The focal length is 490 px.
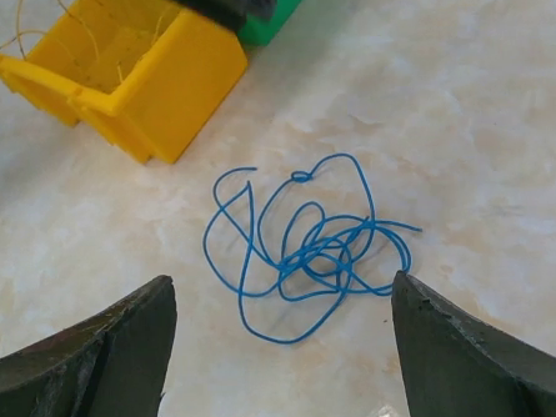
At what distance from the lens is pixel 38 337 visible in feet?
1.056

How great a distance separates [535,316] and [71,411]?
0.233 metres

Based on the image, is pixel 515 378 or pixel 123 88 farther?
pixel 123 88

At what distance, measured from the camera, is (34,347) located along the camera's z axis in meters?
0.091

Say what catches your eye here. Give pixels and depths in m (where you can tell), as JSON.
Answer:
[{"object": "thin orange wire", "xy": [18, 16]}, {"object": "yellow bin", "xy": [134, 85], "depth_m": 0.293}]

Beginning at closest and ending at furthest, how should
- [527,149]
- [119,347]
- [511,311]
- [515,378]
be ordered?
[515,378], [119,347], [511,311], [527,149]

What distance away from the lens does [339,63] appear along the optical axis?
0.360 meters

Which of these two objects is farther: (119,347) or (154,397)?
(154,397)

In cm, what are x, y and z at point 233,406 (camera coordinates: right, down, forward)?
(-2.4, 10.8, 26.5)

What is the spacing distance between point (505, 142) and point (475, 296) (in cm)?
10.0

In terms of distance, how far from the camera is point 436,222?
0.923 feet

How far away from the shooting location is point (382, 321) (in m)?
0.263

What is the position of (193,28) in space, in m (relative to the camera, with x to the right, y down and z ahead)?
(-0.053, -0.114, 0.313)

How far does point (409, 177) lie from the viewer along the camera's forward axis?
0.984 feet

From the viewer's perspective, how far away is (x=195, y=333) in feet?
0.957

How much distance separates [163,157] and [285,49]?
0.422ft

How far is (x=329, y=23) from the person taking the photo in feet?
1.255

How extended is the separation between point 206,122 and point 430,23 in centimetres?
18.0
